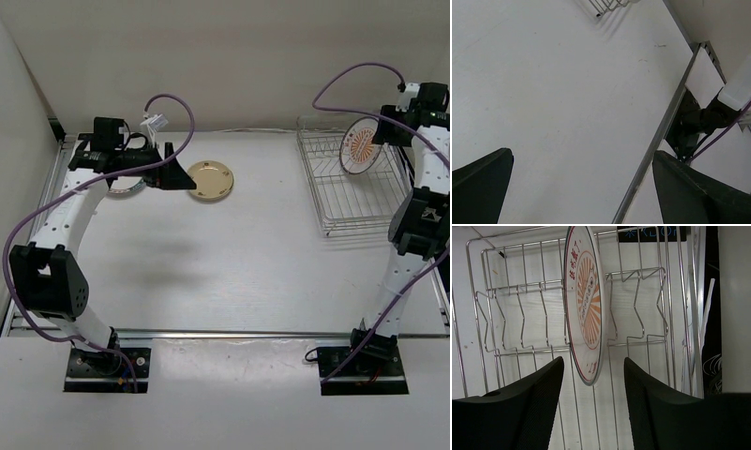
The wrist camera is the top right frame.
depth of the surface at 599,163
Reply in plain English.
Seen from the camera, the surface at 599,163 lies at a depth of 18.8 inches.
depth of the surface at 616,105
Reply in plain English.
Seen from the camera, the surface at 616,105 lies at a depth of 21.1 inches.
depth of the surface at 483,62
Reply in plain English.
Seen from the camera, the surface at 483,62 lies at a depth of 14.5 inches.
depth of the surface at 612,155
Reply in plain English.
Seen from the camera, the surface at 612,155 lies at a depth of 19.7 inches.
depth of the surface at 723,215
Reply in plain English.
Seen from the camera, the surface at 723,215 lies at a depth of 2.7 inches.
